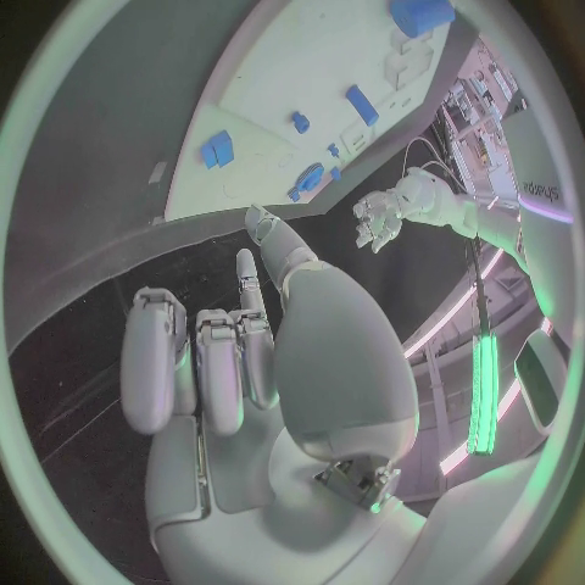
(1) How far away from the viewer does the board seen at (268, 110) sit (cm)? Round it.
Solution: 10
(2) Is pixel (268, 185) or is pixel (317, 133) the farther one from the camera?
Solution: pixel (268, 185)
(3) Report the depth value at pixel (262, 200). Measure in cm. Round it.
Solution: 27
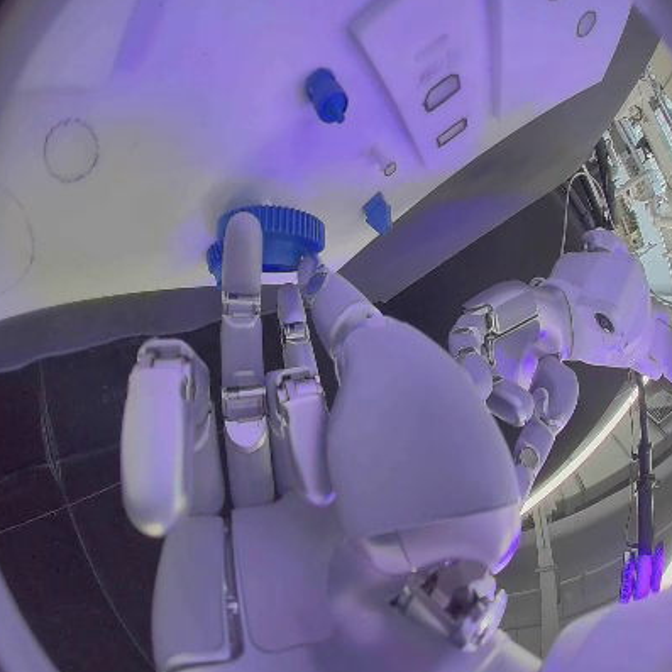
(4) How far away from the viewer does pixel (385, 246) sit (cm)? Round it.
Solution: 28
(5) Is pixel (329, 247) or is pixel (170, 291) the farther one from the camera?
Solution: pixel (329, 247)
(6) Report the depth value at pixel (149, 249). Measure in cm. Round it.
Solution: 10
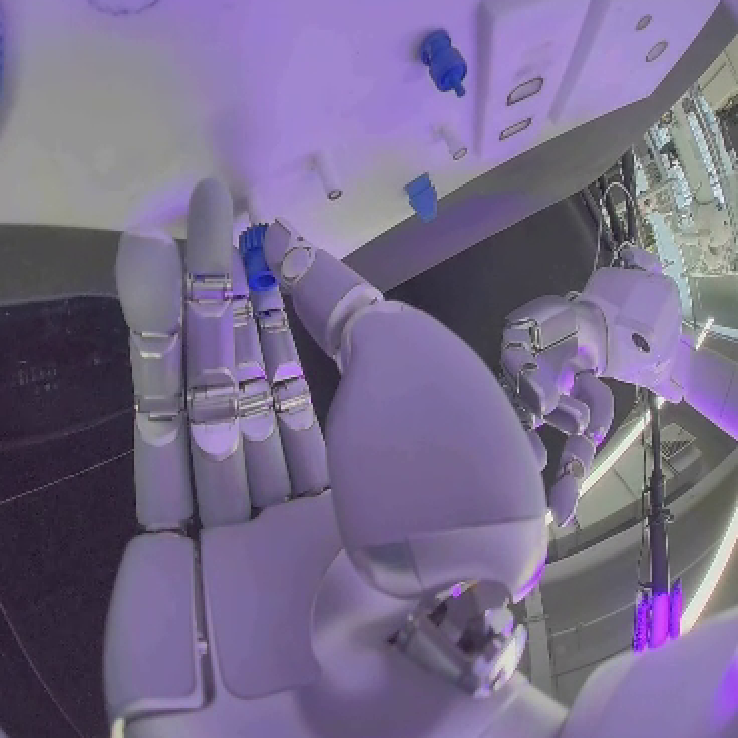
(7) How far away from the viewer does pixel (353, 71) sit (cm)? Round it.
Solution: 7
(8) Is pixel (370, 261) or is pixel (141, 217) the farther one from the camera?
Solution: pixel (370, 261)
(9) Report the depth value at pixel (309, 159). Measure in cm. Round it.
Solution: 11
